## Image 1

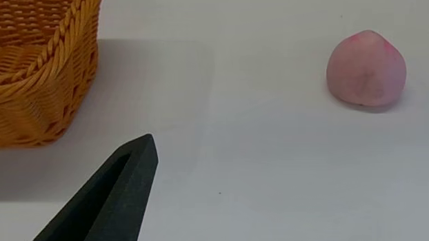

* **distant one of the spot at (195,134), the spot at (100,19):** spot at (100,19)
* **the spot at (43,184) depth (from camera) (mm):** 321
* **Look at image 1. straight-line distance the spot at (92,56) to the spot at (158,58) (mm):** 62
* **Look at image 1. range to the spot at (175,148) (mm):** 346
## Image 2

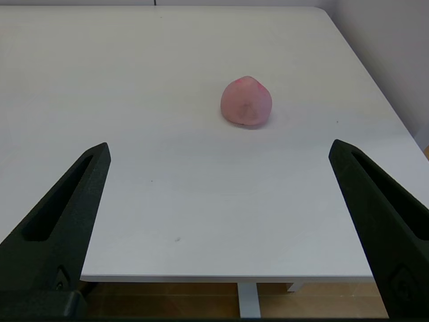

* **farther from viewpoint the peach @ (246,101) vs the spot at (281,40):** spot at (281,40)
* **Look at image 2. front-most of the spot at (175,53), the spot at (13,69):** spot at (13,69)
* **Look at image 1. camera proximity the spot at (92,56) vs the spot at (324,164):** spot at (324,164)
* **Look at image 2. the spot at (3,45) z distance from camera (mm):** 454
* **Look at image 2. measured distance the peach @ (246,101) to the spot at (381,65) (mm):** 335
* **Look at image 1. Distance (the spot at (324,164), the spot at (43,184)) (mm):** 207
